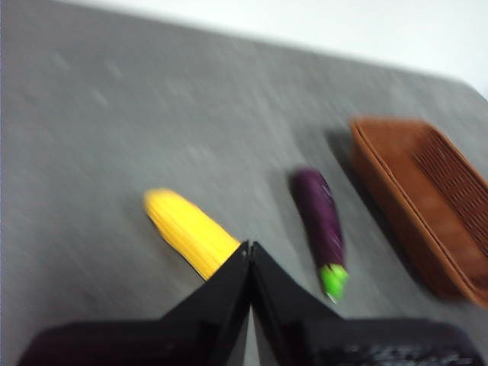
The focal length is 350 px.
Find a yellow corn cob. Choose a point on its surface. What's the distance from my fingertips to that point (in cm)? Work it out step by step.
Where the fingertips would meet: pixel (249, 253), depth ≈ 13.3 cm
Yellow corn cob: pixel (188, 230), depth ≈ 31.6 cm
Forward = object depth - fingertip depth = 31.6 - 13.3 = 18.3 cm
Right of the fingertips ≈ -5.6 cm
Down from the fingertips ≈ 1.6 cm
Distance = sqrt(forward^2 + right^2 + down^2) = sqrt(18.3^2 + (-5.6)^2 + 1.6^2) = 19.2 cm
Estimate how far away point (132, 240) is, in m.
0.33
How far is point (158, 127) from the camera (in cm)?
43.7
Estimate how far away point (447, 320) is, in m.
0.39
